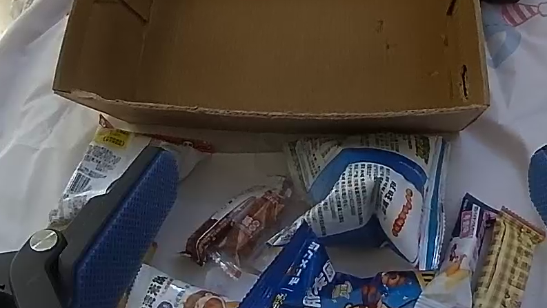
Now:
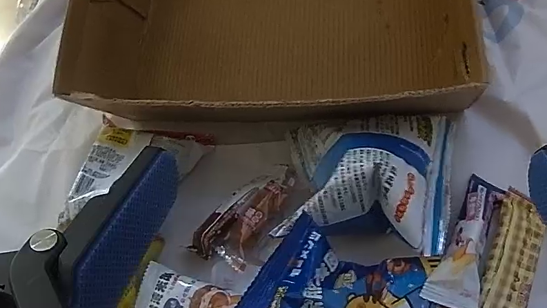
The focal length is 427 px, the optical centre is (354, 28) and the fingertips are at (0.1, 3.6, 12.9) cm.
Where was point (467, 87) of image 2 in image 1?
[468, 108]
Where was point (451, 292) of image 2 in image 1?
[444, 305]
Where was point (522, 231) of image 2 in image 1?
[513, 250]
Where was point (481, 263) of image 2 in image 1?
[473, 278]
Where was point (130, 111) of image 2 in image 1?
[128, 113]
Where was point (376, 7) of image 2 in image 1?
[378, 26]
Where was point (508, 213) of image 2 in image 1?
[500, 231]
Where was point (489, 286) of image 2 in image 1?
[480, 301]
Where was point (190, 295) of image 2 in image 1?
[183, 300]
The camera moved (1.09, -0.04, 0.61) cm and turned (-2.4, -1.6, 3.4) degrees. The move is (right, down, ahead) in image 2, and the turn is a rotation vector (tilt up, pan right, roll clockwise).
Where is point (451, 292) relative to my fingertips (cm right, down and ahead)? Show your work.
Match in image 1: (444, 305)
Lens distortion: too large to triangulate
Depth ≈ 17.5 cm
Right of the camera ≈ 4.7 cm
Down from the camera ≈ 12.9 cm
Offset = (right, down, depth) − fingertips = (4.7, 12.9, 17.5) − (0.1, 3.6, 12.9) = (4.6, 9.3, 4.6) cm
Would the fingertips close on that exact spot? no
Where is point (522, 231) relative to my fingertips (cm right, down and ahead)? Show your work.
Match in image 1: (513, 250)
Lens distortion: too large to triangulate
Depth ≈ 20.7 cm
Right of the camera ≈ 9.5 cm
Down from the camera ≈ 11.4 cm
Offset = (right, down, depth) − fingertips = (9.5, 11.4, 20.7) − (0.1, 3.6, 12.9) = (9.4, 7.8, 7.8) cm
Would the fingertips close on that exact spot? no
